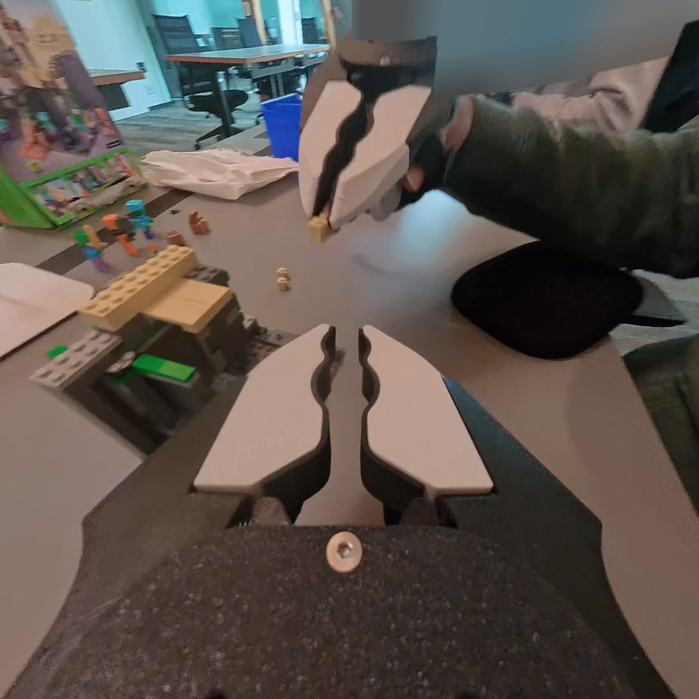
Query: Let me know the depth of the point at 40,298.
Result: 29.4 centimetres.
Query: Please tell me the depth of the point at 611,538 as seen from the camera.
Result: 15.6 centimetres.
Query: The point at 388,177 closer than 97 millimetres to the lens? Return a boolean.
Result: False
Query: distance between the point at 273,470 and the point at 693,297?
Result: 203.7 centimetres.
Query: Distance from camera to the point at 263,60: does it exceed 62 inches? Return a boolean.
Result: True
